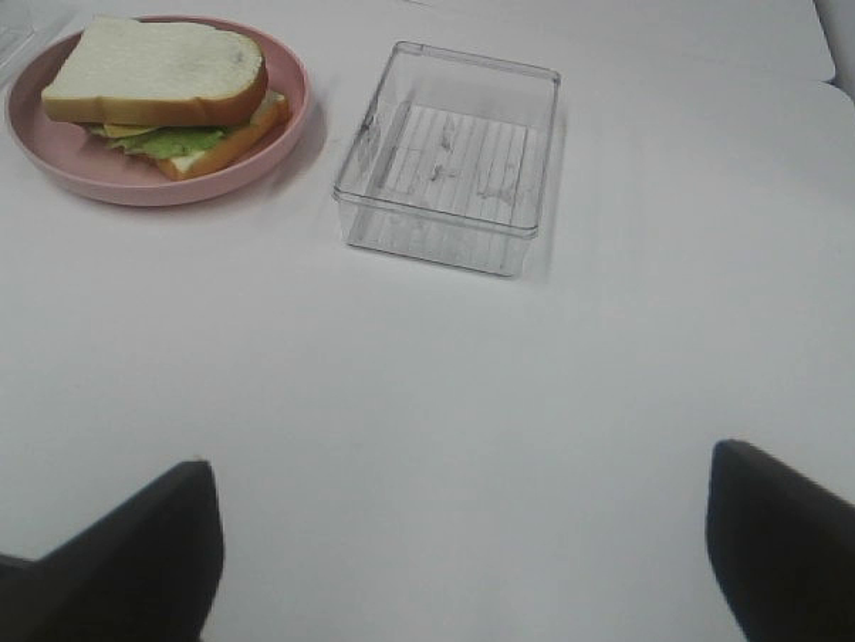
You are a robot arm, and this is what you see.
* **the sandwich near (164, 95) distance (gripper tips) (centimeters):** 43.6
